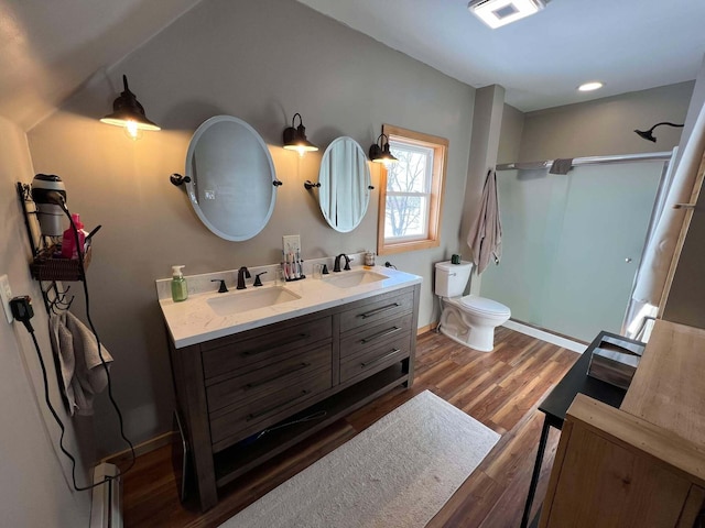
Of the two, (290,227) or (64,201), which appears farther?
(290,227)

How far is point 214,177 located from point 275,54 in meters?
0.79

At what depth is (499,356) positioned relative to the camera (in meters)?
2.63

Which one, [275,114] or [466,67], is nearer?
[275,114]

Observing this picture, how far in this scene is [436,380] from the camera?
228 centimetres

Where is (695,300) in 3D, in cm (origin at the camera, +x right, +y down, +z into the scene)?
(160, 17, 132)

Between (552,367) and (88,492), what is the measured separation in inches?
124

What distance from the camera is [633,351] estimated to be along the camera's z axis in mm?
1091

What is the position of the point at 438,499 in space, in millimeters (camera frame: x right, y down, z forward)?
(415, 1134, 1354)

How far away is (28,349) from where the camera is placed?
0.84 m

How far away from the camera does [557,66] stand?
222cm

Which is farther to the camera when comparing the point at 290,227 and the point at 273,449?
the point at 290,227

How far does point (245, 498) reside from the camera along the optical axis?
53.2 inches

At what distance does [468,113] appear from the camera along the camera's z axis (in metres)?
2.76

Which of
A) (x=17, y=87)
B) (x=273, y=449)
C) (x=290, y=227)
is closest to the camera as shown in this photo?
(x=17, y=87)

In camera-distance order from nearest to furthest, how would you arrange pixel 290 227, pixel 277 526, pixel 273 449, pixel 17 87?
pixel 17 87, pixel 277 526, pixel 273 449, pixel 290 227

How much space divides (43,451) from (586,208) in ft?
13.0

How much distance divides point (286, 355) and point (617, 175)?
329 cm

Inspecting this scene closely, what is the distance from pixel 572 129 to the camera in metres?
3.05

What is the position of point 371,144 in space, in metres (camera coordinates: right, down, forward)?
(0.15, -0.91, 2.16)

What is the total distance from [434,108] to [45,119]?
2492 millimetres

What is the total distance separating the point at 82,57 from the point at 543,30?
7.90 ft

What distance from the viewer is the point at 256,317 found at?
1284 mm
